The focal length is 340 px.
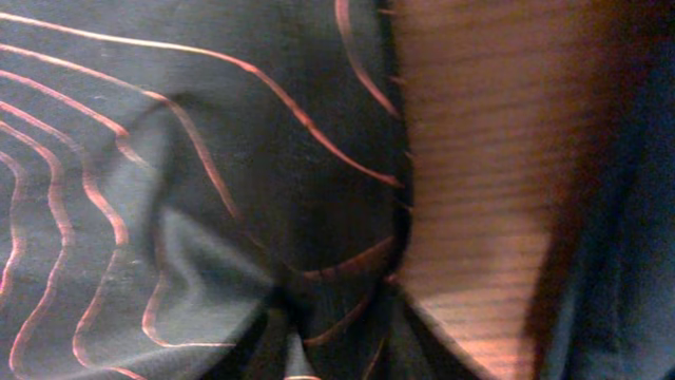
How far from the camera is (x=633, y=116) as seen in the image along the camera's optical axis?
0.238 feet

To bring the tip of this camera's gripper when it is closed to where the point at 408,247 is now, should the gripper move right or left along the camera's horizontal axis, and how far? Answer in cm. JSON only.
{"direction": "right", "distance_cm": 2.0}

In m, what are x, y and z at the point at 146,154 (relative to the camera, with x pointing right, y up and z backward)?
(-0.052, 0.009, -0.094)

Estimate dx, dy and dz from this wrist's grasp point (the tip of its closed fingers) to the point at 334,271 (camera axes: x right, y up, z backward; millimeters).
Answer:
(0, 11, -3)

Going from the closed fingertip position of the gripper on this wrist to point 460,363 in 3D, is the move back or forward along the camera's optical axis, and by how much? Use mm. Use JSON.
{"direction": "back", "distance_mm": 38}

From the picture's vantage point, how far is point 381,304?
0.321ft

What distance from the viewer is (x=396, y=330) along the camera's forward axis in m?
0.070

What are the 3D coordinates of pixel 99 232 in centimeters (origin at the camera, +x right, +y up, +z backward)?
(-7.2, -1.4, -10.4)

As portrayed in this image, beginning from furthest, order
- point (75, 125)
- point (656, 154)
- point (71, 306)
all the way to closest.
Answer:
point (71, 306), point (75, 125), point (656, 154)

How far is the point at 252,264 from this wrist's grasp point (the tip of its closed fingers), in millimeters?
28

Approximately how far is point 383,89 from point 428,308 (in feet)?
0.202

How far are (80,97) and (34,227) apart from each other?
0.156 ft

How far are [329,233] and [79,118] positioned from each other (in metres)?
0.075

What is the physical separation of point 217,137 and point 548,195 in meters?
0.086

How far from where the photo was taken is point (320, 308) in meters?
0.101

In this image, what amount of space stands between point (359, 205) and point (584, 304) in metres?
0.057

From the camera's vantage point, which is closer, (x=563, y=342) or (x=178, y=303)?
(x=563, y=342)

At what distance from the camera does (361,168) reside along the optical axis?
0.088m

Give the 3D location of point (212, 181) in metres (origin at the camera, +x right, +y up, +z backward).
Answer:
(-0.034, 0.002, -0.094)

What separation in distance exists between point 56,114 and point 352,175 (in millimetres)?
82

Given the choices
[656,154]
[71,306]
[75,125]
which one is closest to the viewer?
[656,154]

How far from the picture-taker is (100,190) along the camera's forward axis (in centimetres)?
9.9

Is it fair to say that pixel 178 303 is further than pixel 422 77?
Yes

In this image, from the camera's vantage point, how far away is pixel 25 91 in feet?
0.297

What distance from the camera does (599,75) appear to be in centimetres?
7.7

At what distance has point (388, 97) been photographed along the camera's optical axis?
0.080 m

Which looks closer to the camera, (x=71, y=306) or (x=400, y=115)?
(x=400, y=115)
